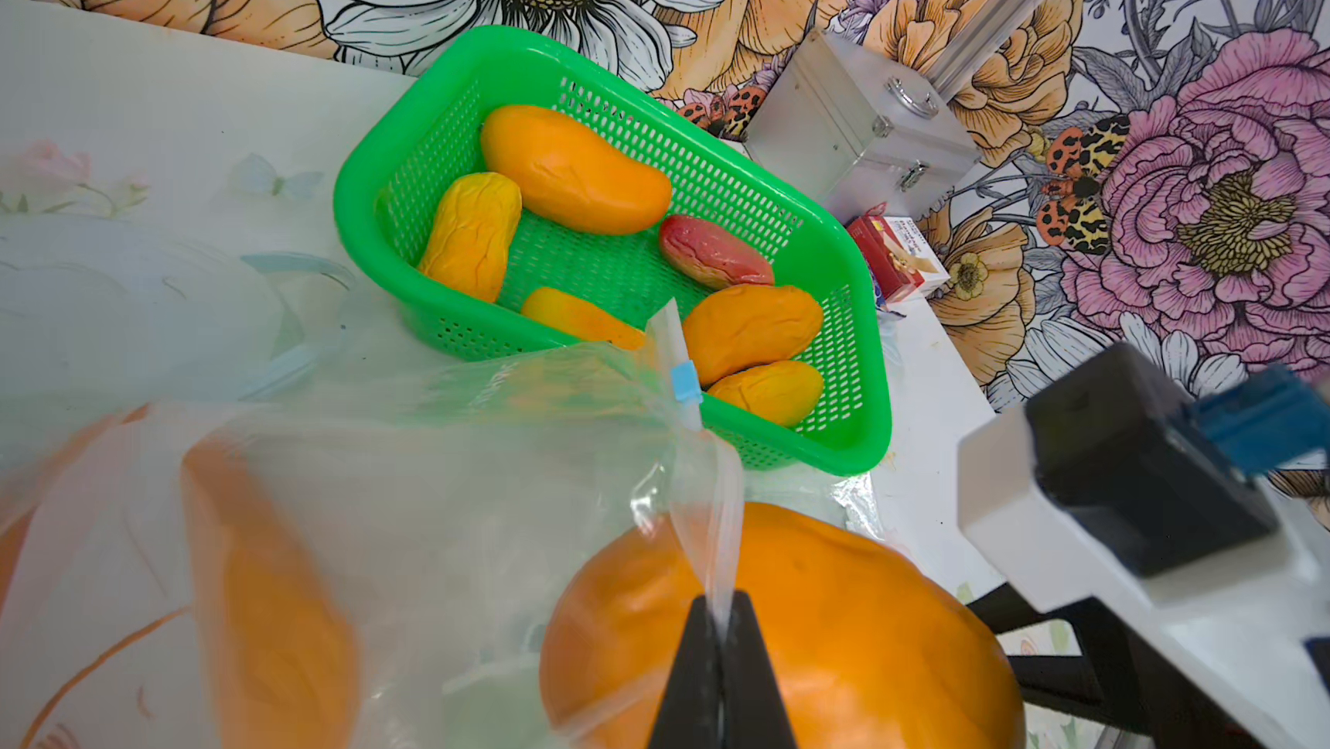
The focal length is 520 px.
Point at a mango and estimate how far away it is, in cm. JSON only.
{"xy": [584, 186], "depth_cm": 40.9}
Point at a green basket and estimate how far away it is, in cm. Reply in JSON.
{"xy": [503, 66], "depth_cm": 38.5}
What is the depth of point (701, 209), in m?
0.498
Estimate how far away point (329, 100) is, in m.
0.392
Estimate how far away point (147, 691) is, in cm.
19.0
